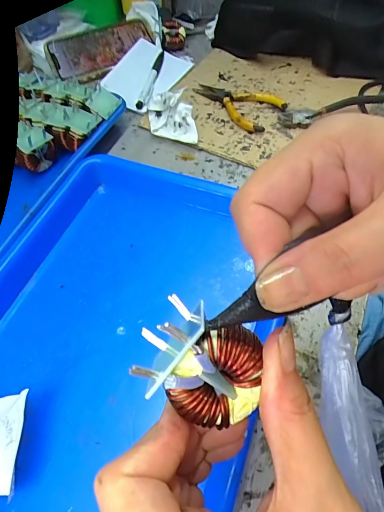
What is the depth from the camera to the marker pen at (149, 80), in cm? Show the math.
Opposite edges: (164, 50), (137, 110)
Physical size parallel to the image plane ≈ 9.3 cm
Size in the image = √((164 - 137)² + (110 - 50)²) = 66 px
Focal length ≈ 330 px
Depth = focal length × physical size / size in the image = 330 × 9.3 / 66 = 46.5 cm
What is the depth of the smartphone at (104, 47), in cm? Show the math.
Opposite edges: (49, 65), (151, 38)
Physical size parallel to the image plane ≈ 16.3 cm
Size in the image = √((151 - 49)² + (65 - 38)²) = 106 px
Depth = focal length × physical size / size in the image = 330 × 16.3 / 106 = 50.7 cm
